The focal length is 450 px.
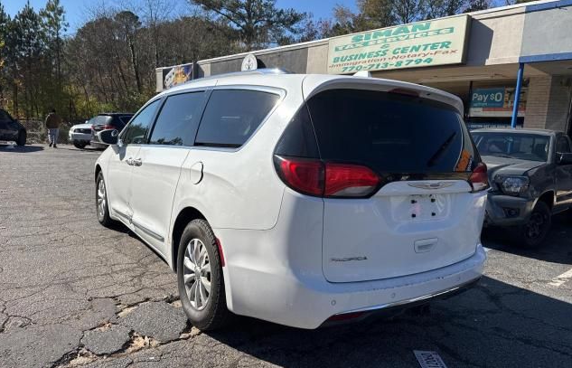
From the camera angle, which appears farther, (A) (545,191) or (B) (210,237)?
(A) (545,191)

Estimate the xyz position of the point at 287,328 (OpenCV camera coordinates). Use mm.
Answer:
(14, 1088, 3361)

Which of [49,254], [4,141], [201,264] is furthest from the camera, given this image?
[4,141]

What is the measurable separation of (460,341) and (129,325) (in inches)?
96.6

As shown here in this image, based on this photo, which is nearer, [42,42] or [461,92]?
[461,92]

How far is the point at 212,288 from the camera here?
2932 mm

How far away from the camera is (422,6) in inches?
1389

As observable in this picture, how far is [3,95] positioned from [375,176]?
33420 millimetres

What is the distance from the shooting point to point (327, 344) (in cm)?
316

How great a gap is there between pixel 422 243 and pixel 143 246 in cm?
349

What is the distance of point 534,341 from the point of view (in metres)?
3.39

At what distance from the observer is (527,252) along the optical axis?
19.3ft

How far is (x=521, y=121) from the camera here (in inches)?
525

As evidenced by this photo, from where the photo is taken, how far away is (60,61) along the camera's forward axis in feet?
98.7

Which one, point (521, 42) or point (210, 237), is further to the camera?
point (521, 42)

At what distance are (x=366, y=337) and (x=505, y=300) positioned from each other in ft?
5.56

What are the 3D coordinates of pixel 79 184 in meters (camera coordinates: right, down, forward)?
(-4.34, 0.02, 9.40)

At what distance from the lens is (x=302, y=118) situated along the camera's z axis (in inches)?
102

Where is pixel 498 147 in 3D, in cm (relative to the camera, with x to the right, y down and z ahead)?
(333, -57, 701)

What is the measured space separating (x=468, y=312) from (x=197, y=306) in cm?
231

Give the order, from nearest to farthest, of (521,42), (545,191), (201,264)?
(201,264), (545,191), (521,42)

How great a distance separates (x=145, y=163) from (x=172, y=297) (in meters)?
1.29

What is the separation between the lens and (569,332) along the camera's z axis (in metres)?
3.56
